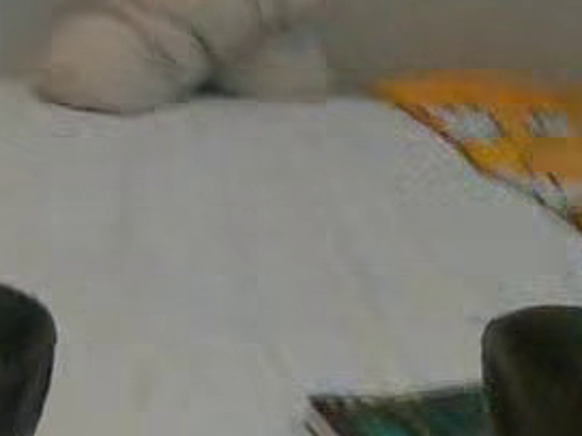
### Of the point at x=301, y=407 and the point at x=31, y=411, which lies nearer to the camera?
the point at x=31, y=411

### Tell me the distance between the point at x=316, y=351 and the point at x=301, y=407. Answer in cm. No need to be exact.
7 centimetres

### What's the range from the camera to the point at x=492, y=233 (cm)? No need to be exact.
88 centimetres

